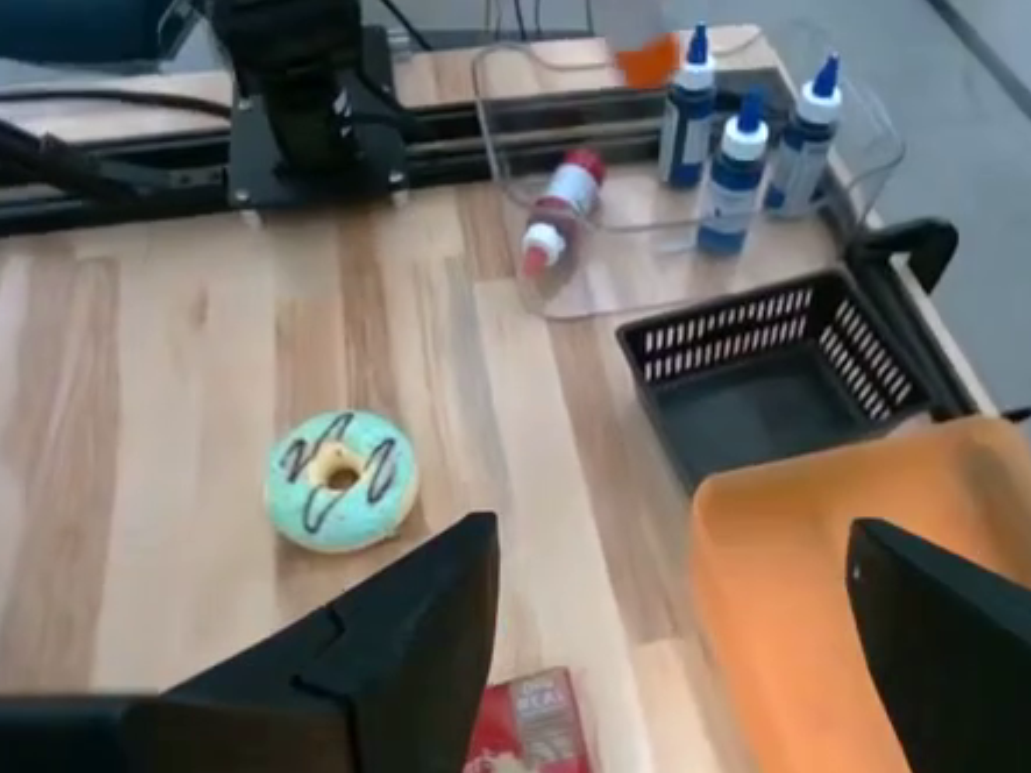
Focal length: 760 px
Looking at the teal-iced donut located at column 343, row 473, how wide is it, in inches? ~3.1 in.
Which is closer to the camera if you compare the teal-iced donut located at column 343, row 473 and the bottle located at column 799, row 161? The teal-iced donut.
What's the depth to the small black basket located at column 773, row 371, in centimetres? ~49.9 cm.
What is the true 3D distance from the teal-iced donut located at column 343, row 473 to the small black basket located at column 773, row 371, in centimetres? ~27.5 cm.
